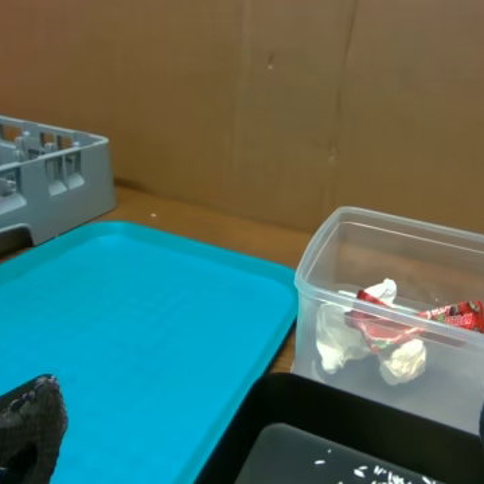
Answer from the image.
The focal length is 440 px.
Query: What's the distance from the claw tips to the teal tray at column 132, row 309, in m?
Result: 0.365
